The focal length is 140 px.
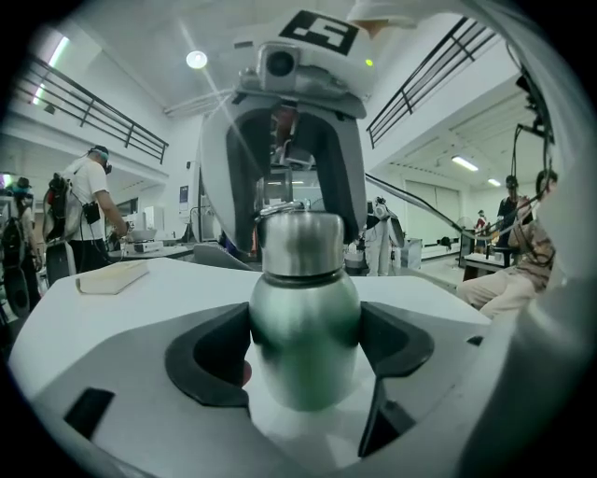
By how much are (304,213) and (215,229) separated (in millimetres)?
3559

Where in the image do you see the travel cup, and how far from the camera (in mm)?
(304, 316), 64 mm

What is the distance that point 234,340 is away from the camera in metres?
0.067

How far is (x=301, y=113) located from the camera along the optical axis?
79 millimetres

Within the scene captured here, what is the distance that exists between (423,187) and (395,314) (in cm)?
492.7

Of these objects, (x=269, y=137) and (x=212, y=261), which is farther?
(x=212, y=261)

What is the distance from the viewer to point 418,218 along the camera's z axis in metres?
2.999

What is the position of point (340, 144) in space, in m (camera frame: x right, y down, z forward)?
(0.026, -0.063, 0.082)

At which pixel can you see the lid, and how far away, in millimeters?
(300, 245), 68 millimeters

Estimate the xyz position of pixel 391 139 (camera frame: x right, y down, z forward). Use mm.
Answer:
(1998, -2189, 2422)

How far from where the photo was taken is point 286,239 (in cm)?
6.8

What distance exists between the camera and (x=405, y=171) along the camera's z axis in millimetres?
3115

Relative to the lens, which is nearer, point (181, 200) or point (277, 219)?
point (277, 219)

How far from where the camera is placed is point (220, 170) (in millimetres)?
70

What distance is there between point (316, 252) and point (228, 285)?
0.294m

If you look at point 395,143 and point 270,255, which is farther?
point 395,143

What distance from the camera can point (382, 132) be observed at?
8.334 ft

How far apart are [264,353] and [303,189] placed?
3.595 meters

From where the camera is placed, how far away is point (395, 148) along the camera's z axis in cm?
240.9
